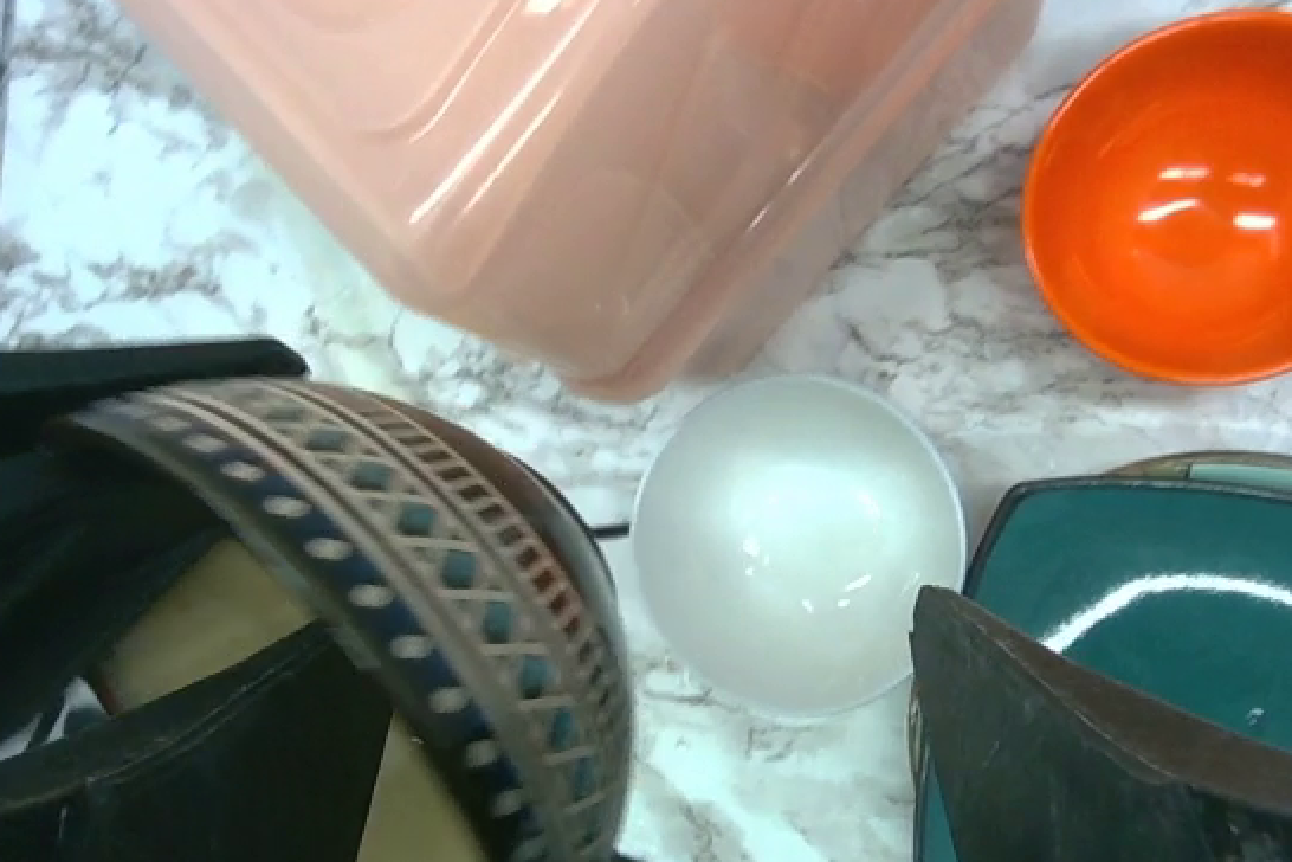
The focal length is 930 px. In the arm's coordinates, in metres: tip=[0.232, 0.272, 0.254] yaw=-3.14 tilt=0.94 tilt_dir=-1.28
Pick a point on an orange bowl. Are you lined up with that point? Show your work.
Orange bowl: pixel (1234, 183)
Spot straight below the gripper: (652, 613)
Gap right in the picture ≈ 0.117 m
Gap up in the picture ≈ 0.121 m
Picture right, in the arm's axes = (cos(yaw), sin(yaw)) = (cos(-3.14), sin(-3.14)) = (-1.000, -0.002)
Picture up, in the arm's axes = (-sin(yaw), cos(yaw)) = (0.002, -1.000)
Move = gap right * picture right + gap up * picture up = 0.117 * (-1.000, -0.002) + 0.121 * (0.002, -1.000) = (-0.117, -0.121) m
Goal = tip + move = (0.232, 0.272) + (-0.117, -0.121) = (0.115, 0.151) m
Length of the move = sqrt((-0.117)^2 + (-0.121)^2) = 0.168 m
Lined up (within 0.02 m)? 0.168 >= 0.02, so no
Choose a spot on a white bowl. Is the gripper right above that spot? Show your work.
White bowl: pixel (796, 515)
Spot straight below the gripper: (652, 613)
Gap right in the picture ≈ -0.039 m, after correcting for the viewing angle (in raw pixels, the point is right of the landing spot)
Gap up in the picture ≈ 0.013 m
Picture right, in the arm's axes = (cos(yaw), sin(yaw)) = (cos(-3.14), sin(-3.14)) = (-1.000, -0.002)
Picture up, in the arm's axes = (-sin(yaw), cos(yaw)) = (0.002, -1.000)
Move = gap right * picture right + gap up * picture up = -0.039 * (-1.000, -0.002) + 0.013 * (0.002, -1.000) = (0.039, -0.013) m
Goal = tip + move = (0.232, 0.272) + (0.039, -0.013) = (0.271, 0.259) m
Length of the move = sqrt(0.039^2 + (-0.013)^2) = 0.041 m
Lined up (within 0.02 m)? 0.041 >= 0.02, so no
